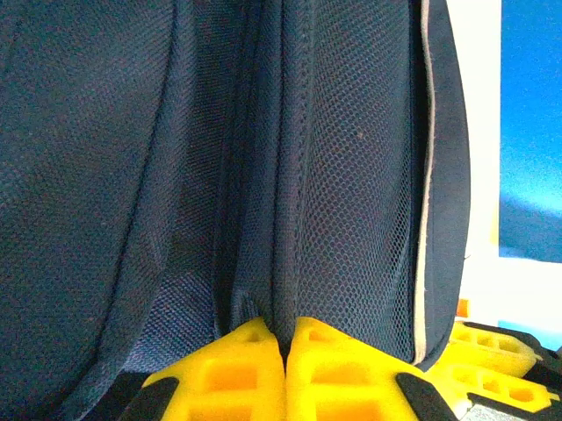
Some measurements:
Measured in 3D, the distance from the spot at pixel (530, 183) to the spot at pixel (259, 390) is sixty-four centimetres.
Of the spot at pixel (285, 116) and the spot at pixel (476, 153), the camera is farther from the spot at pixel (476, 153).
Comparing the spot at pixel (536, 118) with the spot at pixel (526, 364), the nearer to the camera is the spot at pixel (526, 364).
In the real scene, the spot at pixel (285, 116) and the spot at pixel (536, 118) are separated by fifty-nine centimetres, point to point.
